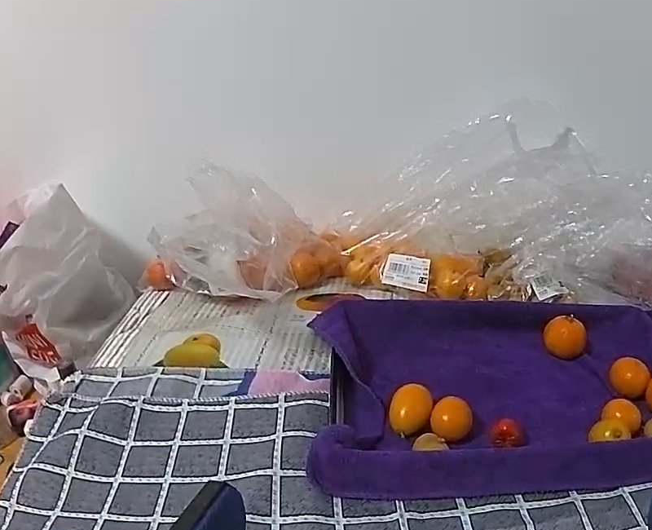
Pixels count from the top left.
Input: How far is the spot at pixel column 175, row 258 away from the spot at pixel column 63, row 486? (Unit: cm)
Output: Straight line: 27.6 centimetres.
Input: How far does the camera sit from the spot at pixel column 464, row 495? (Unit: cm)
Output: 30.1 centimetres or so.
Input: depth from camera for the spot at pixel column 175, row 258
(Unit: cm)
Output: Close to 53.7 centimetres.
